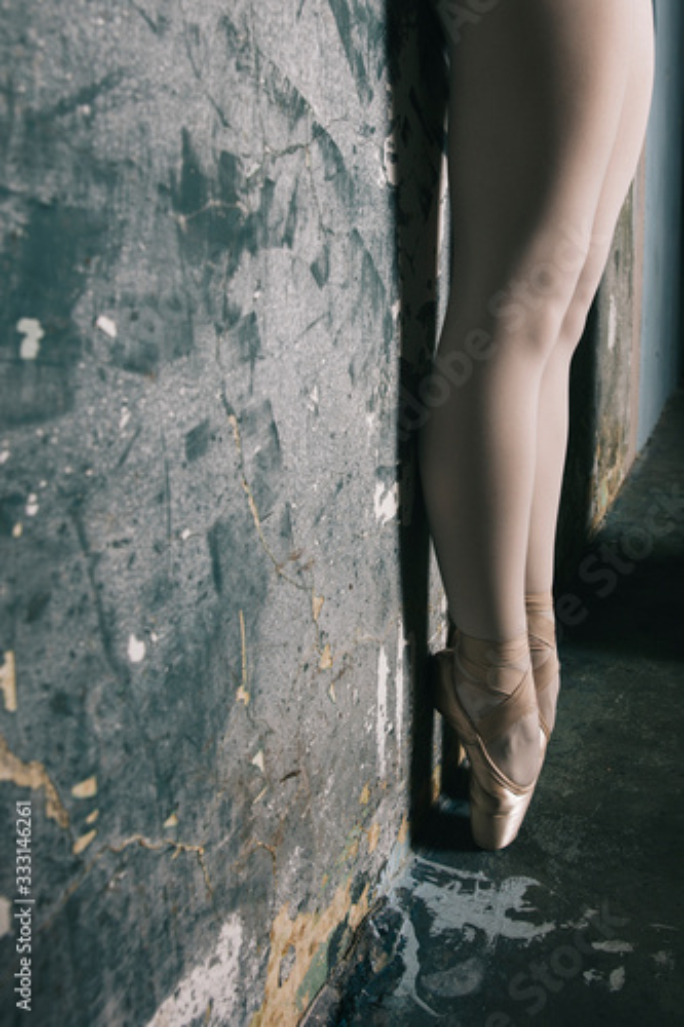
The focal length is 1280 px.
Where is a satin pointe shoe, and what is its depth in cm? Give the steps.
Location: (494, 738)
Endpoints: (477, 639), (510, 843)
Size in the image = √((510 - 477)² + (843 - 639)²) = 207 px
Actual size ≈ 25.0 cm
Distance = focal length × actual size / size in the image = 1280 × 25.0 / 207 = 154.6 cm
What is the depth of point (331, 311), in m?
1.288
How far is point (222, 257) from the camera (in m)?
1.130
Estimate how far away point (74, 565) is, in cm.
101.9
